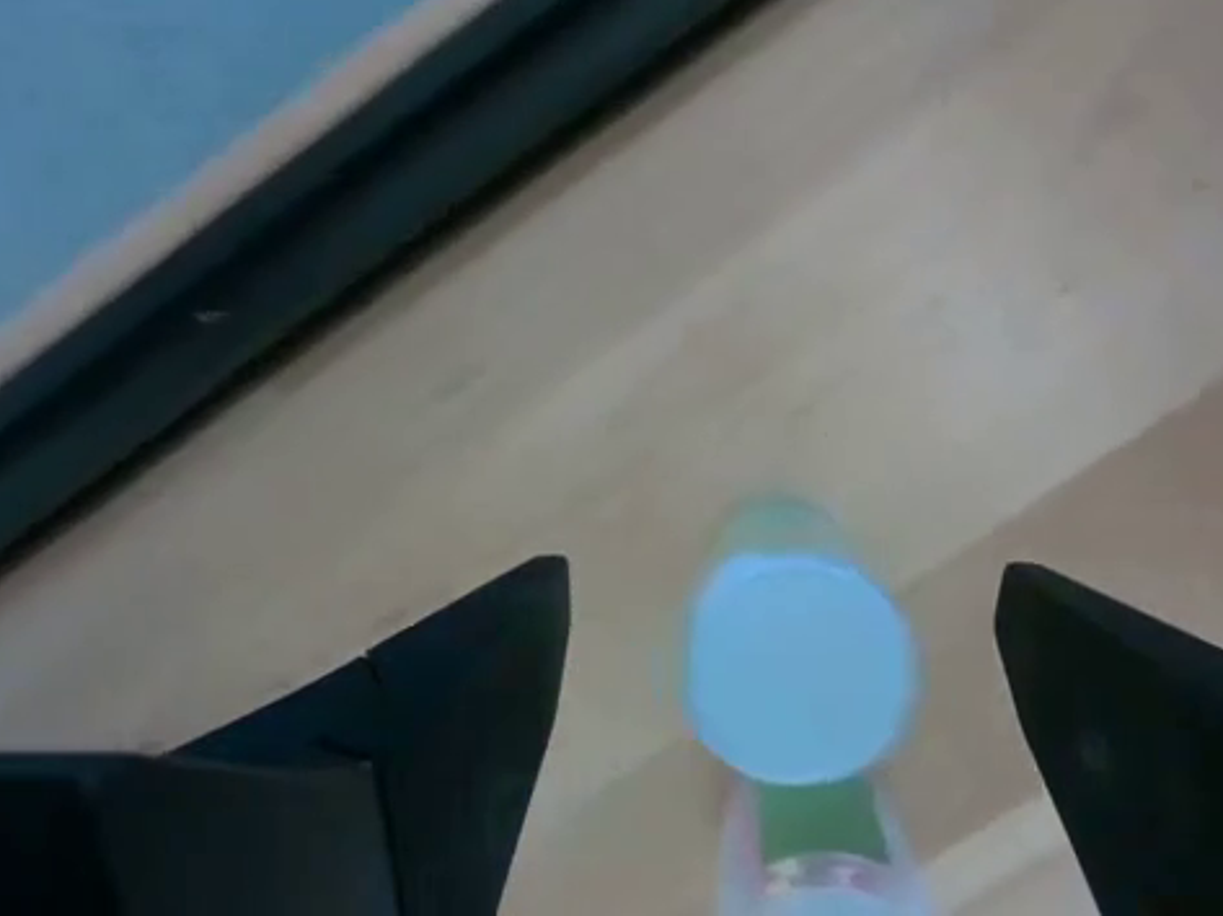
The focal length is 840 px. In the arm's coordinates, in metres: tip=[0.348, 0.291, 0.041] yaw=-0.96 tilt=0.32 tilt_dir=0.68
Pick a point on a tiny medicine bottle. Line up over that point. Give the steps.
Tiny medicine bottle: pixel (800, 681)
Spot straight below the gripper: (788, 603)
Gap right in the image ~ 0.000 m
Gap up in the image ~ -0.006 m
Image right, in the arm's axes = (cos(yaw), sin(yaw)) = (cos(-0.96), sin(-0.96)) = (0.574, -0.819)
Image up, in the arm's axes = (-sin(yaw), cos(yaw)) = (0.819, 0.574)
Move = gap right * image right + gap up * image up = 0.000 * (0.574, -0.819) + (-0.006) * (0.819, 0.574) = (-0.005, -0.003) m
Target = tip + move = (0.348, 0.291) + (-0.005, -0.003) = (0.343, 0.288) m
Length of the move = sqrt((-0.005)**2 + (-0.003)**2) = 0.006 m
Lined up to begin with (within 0.02 m)? 0.006 < 0.02, so yes
